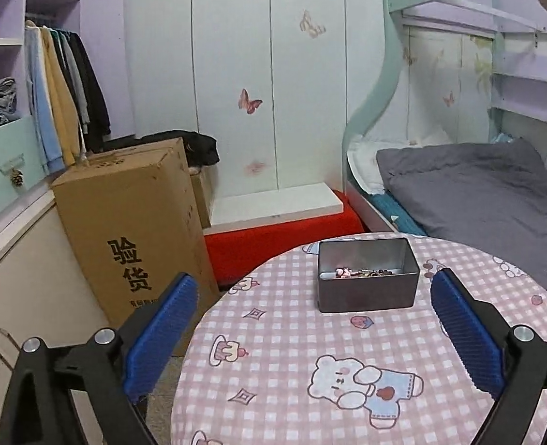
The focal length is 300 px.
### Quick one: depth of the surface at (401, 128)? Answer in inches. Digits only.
61.6

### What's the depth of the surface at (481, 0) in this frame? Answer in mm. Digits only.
1169

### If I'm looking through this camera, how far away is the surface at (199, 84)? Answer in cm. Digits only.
134.6

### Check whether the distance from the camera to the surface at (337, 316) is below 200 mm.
no

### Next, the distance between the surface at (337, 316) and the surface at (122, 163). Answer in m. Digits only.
0.787

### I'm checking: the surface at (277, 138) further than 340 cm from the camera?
no

